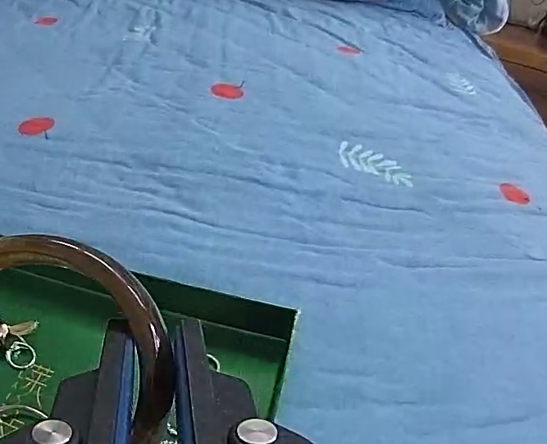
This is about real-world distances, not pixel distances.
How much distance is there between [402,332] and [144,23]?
2.371 ft

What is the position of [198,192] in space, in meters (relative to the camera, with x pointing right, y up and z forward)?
(-0.071, 0.028, 0.476)

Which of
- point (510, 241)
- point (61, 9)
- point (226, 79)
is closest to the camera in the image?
point (510, 241)

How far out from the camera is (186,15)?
2.951 feet

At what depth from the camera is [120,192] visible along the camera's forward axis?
1.501ft

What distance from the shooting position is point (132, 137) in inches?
21.07

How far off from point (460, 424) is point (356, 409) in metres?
0.08

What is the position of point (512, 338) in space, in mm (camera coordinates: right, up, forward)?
(204, -95, 381)

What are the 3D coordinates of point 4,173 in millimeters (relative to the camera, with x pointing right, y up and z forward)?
(-265, 48, 450)

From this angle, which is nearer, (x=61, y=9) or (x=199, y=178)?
(x=199, y=178)

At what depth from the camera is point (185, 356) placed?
104mm

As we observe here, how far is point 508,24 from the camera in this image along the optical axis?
149.8 centimetres

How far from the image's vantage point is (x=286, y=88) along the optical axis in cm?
69.1

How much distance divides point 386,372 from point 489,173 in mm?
354

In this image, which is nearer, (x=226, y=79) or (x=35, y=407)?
(x=35, y=407)

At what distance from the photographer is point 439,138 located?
25.31 inches

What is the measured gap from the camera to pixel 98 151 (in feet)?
1.65

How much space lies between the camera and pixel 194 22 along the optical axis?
0.87m

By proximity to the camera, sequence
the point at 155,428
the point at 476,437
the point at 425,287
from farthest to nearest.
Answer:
the point at 425,287 → the point at 476,437 → the point at 155,428

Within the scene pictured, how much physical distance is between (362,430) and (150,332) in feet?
0.77

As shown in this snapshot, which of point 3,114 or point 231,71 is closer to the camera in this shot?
point 3,114

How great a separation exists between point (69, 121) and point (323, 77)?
0.38 m

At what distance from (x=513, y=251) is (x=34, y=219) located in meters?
0.46
